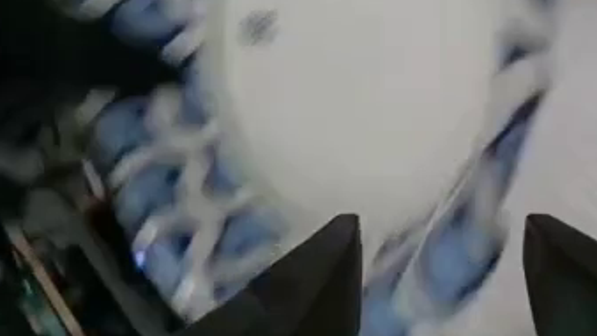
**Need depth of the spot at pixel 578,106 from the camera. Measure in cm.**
Around 28 centimetres.

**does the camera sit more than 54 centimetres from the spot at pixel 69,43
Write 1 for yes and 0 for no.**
0

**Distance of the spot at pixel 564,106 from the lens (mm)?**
Around 293 millimetres.

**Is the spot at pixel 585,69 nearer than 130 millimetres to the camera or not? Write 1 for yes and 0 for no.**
0

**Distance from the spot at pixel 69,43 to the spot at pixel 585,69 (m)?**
Around 0.24 metres.

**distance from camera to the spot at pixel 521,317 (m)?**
Around 0.39 metres.

